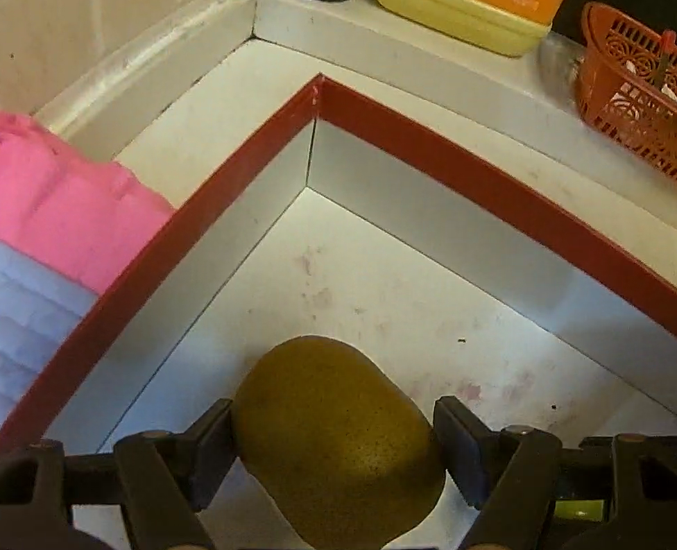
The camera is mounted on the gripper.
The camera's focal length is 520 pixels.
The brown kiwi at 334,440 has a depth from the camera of 114 millimetres.
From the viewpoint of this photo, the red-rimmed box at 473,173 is 176 millimetres away.
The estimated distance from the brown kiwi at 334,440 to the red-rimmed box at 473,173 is 107 millimetres.
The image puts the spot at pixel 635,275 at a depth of 166 millimetres.
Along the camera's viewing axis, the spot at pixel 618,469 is 75 millimetres out.
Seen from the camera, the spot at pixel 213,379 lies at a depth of 185 millimetres.
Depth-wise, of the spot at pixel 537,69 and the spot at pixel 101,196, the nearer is the spot at pixel 101,196.
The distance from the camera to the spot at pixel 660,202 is 358 millimetres.
